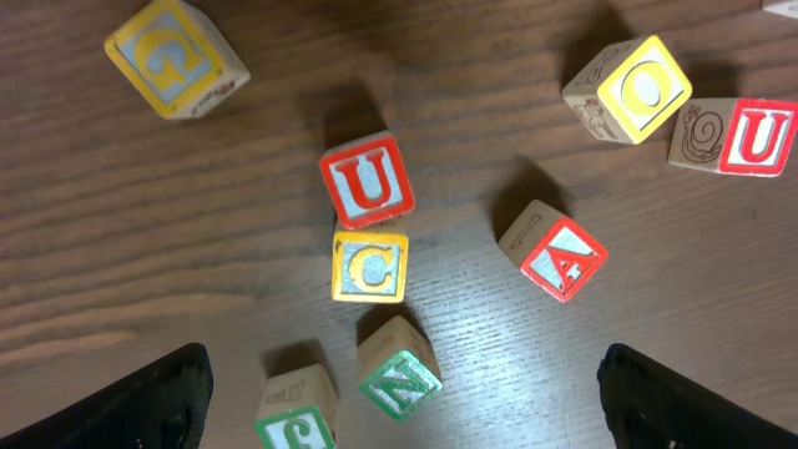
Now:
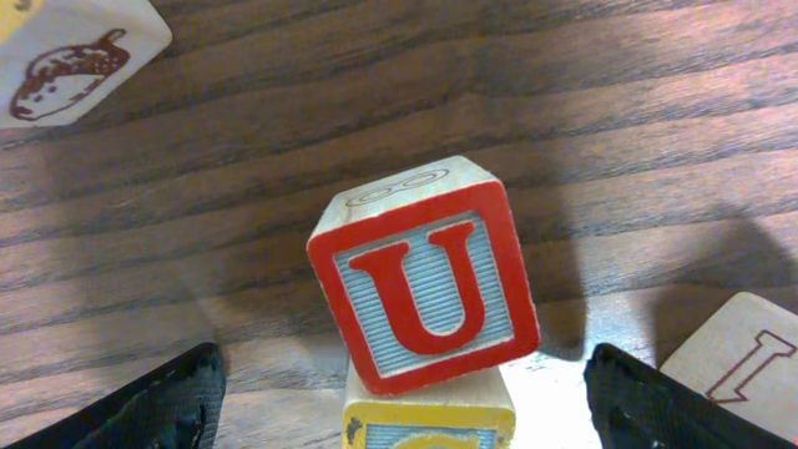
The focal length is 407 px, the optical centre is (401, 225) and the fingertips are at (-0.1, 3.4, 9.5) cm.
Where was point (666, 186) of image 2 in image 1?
[490, 146]
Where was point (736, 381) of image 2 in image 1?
[520, 237]
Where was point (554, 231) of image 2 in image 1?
[436, 170]
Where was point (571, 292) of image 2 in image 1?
[449, 203]
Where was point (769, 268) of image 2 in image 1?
[547, 189]
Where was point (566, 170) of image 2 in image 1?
[441, 138]
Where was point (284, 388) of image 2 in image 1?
[301, 256]
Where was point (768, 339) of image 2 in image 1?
[535, 217]
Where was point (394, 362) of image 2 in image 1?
[354, 212]
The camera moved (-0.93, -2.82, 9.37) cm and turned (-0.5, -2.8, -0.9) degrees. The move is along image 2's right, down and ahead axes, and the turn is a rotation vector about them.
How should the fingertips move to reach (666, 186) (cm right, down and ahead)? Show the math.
Match in image 1: (490, 146)
Lens distortion: small
Without the rotation = (490, 146) rotated by (0.5, 2.8, 0.9) degrees = (513, 143)
Shift in x = 513 − 666 = -153 px
Pixels from centre = 513 − 401 = 112 px
Depth = (focal length × move right − pixels from centre × move ahead) / shift = (407 × (-0.93) − 112 × 9.37) / (-153) = (-378.51 − 1049.44) / (-153) = -1427.95 / (-153) = 9.3 cm
Right of the camera = (x − centre x) × depth / focal length = (666 − 401) × 9.3 / 407 = 6.1 cm
Down from the camera = (y − centre y) × depth / focal length = (186 − 225) × 9.3 / 407 = -0.9 cm
From the fingertips = (right, down, depth) − fingertips = (6.1, -0.9, 9.3) − (-0.1, 3.4, 9.5) = (6.2, -4.3, -0.2) cm
Is that point where the fingertips would close? no
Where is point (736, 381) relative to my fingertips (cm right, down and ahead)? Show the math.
Match in image 1: (520, 237)
Lens distortion: small
Without the rotation = (520, 237) rotated by (0.5, 2.8, 0.9) degrees = (542, 236)
Shift in x = 542 − 736 = -194 px
Pixels from centre = 542 − 401 = 141 px
Depth = (focal length × move right − pixels from centre × move ahead) / shift = (407 × (-0.93) − 141 × 9.37) / (-194) = (-378.51 − 1321.17) / (-194) = -1699.68 / (-194) = 8.8 cm
Right of the camera = (x − centre x) × depth / focal length = (736 − 401) × 8.8 / 407 = 7.2 cm
Down from the camera = (y − centre y) × depth / focal length = (381 − 225) × 8.8 / 407 = 3.4 cm
From the fingertips = (right, down, depth) − fingertips = (7.2, 3.4, 8.8) − (-0.1, 3.4, 9.5) = (7.3, 0.0, -0.7) cm
Is that point where the fingertips would close? no
